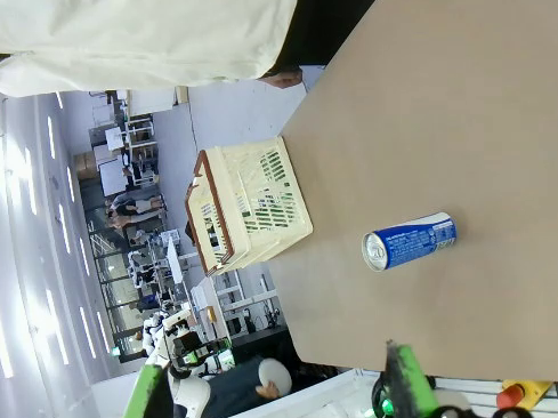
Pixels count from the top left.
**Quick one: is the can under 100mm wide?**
Yes.

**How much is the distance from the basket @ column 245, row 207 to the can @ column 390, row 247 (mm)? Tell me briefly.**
About 455mm apart.

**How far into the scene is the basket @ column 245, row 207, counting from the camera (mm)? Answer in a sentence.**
I'd say 910mm.

